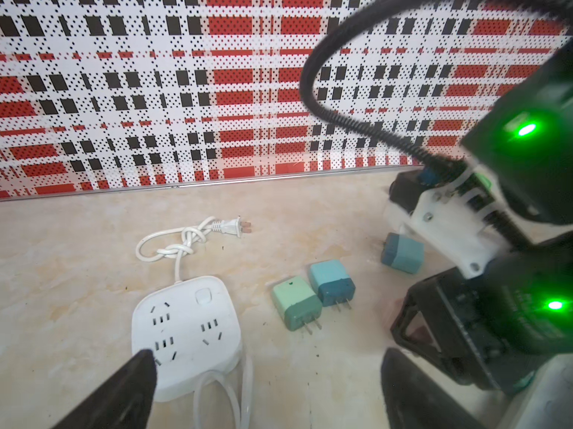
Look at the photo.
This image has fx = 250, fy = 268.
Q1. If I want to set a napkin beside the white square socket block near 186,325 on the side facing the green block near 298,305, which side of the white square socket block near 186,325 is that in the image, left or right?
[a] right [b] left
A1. a

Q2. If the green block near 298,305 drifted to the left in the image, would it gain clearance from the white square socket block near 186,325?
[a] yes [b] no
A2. b

